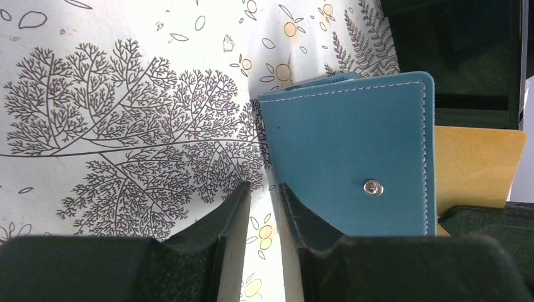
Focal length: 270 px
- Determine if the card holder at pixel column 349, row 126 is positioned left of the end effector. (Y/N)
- N
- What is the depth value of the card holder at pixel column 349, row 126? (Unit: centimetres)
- 12.7 centimeters
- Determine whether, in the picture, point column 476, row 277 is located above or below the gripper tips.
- below
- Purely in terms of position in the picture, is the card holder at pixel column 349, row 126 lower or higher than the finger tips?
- higher
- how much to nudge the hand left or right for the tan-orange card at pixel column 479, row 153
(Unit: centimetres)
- 9.1 centimeters right
